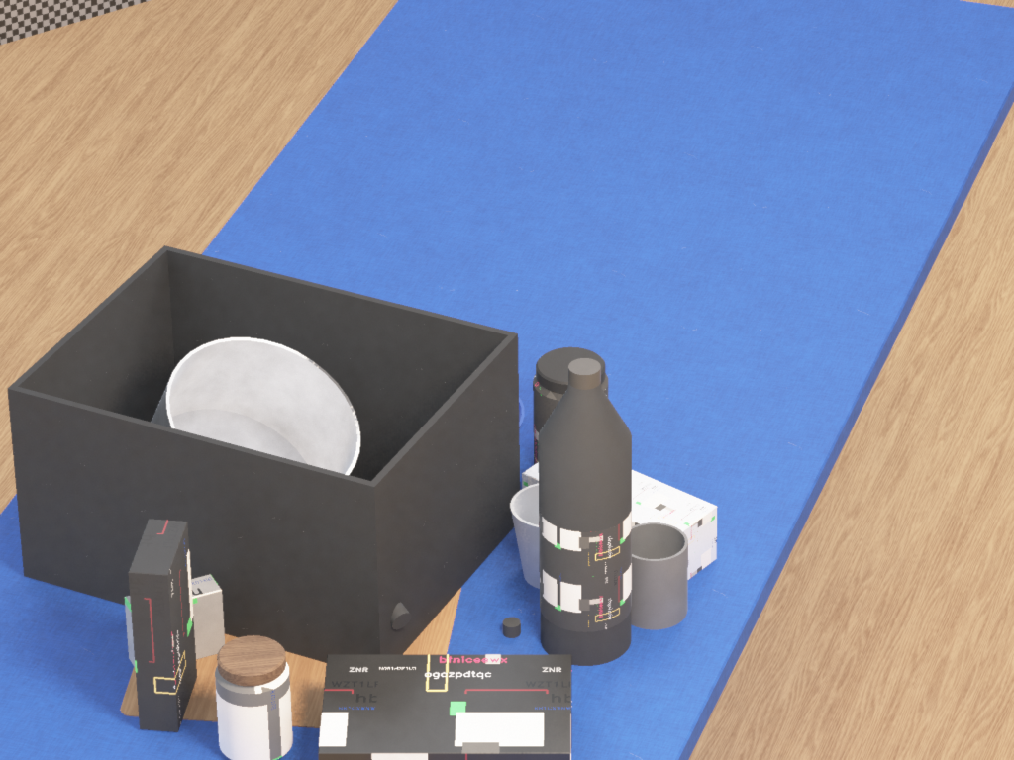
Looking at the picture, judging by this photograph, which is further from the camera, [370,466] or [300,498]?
[370,466]

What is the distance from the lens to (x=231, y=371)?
14.202ft

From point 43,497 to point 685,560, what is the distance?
2.062 feet

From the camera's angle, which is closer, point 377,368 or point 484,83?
point 377,368

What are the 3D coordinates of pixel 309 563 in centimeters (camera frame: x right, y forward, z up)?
(-18.7, 409.3, -17.4)

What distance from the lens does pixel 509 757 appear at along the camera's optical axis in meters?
3.922

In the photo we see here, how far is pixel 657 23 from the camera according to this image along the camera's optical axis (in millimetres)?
5260

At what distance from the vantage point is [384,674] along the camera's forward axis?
402.4 cm

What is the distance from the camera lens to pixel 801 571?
5.922 metres

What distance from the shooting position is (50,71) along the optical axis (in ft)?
23.550

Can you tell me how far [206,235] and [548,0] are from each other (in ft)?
4.965

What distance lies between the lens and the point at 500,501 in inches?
168.97

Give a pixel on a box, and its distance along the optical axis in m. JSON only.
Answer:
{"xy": [447, 708], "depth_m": 3.978}

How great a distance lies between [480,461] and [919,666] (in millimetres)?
1642

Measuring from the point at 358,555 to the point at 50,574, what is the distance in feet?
1.218

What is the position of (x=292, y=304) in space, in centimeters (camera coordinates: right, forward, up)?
(-21.5, 433.8, 7.6)

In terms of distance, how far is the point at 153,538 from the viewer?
4010 millimetres

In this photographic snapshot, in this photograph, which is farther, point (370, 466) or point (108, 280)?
point (108, 280)
